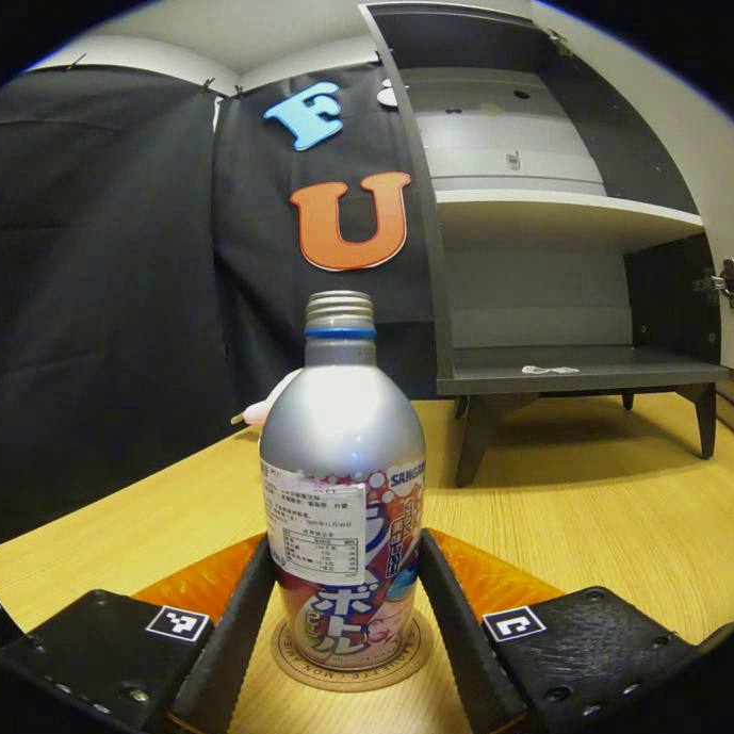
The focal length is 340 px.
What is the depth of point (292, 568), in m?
0.101
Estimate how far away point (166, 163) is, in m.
0.619
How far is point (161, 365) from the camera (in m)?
0.699
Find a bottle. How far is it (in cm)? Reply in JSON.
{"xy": [343, 440], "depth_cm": 9.6}
